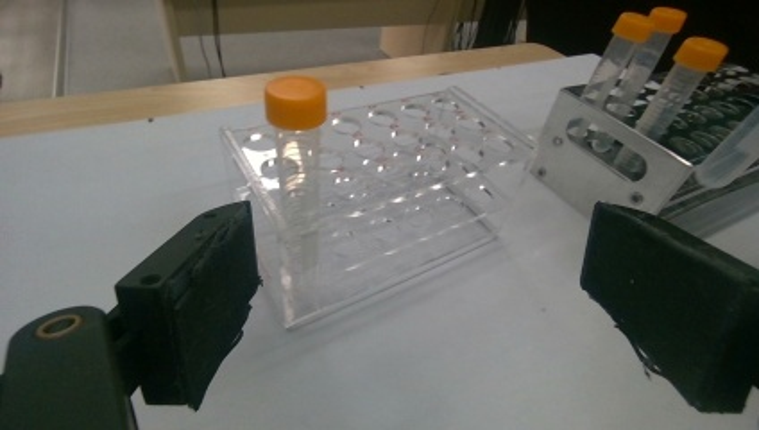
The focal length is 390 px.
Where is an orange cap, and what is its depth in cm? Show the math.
Position in the image: (296, 94)
Edge pixels: (265, 103), (324, 103)
Apparent span = 324 - 265 = 59 px
True span ≈ 1.9 cm
Distance from the camera = focal length × true span / apparent span = 390 × 1.9 / 59 = 12.6 cm
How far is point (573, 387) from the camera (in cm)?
19.3
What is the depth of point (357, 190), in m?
0.17
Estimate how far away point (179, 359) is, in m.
0.06
